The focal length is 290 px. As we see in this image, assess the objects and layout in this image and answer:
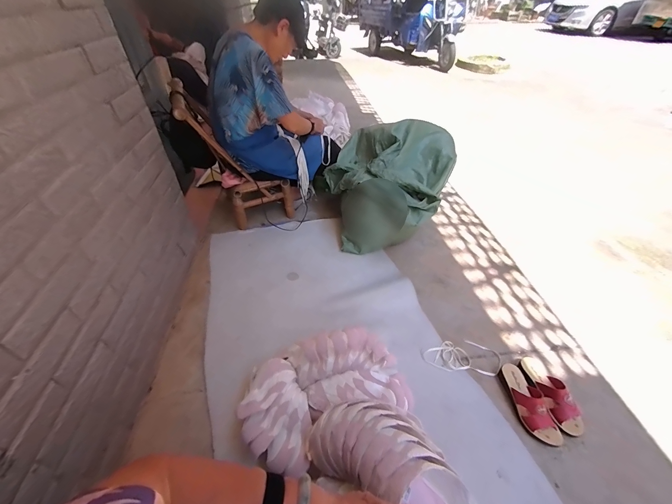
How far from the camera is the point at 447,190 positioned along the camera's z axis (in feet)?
6.190

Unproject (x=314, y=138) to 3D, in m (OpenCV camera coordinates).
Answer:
(-0.105, -0.549, 1.412)

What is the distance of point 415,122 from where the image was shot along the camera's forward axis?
1.368 meters

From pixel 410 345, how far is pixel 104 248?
3.153 feet

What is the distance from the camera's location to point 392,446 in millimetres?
569

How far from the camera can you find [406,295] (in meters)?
1.133

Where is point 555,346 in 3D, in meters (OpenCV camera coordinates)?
(0.826, 0.354, 1.092)

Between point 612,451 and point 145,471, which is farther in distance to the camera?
point 612,451

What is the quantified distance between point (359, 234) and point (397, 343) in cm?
51.4

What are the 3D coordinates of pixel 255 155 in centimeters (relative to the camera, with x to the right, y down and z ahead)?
(-33.1, -39.6, 119.7)

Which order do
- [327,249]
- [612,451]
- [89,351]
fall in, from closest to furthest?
1. [89,351]
2. [612,451]
3. [327,249]

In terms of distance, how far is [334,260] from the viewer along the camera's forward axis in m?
1.282

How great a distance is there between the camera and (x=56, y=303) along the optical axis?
0.584 meters

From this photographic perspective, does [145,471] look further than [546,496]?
No

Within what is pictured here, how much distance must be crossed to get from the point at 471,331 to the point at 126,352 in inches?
44.96

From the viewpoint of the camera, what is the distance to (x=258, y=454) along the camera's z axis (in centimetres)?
66.5

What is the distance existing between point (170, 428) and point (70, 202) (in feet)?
2.146

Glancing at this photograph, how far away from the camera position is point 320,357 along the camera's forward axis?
30.92 inches

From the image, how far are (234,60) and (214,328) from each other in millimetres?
957

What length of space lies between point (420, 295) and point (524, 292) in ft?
1.560

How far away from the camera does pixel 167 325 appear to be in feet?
3.243

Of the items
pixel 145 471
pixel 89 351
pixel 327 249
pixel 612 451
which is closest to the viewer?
pixel 145 471

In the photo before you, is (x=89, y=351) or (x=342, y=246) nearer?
(x=89, y=351)
